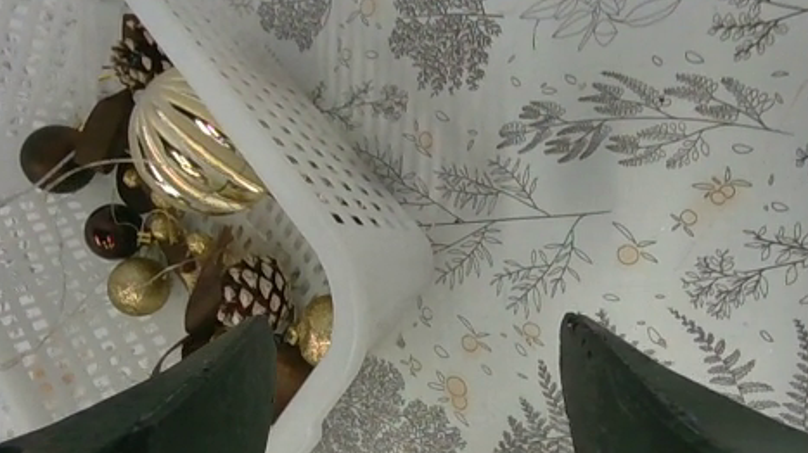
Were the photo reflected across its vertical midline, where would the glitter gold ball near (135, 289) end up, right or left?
Right
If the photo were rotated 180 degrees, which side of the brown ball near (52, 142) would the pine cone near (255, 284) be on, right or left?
Left
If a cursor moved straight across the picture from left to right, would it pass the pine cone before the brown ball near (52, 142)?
No
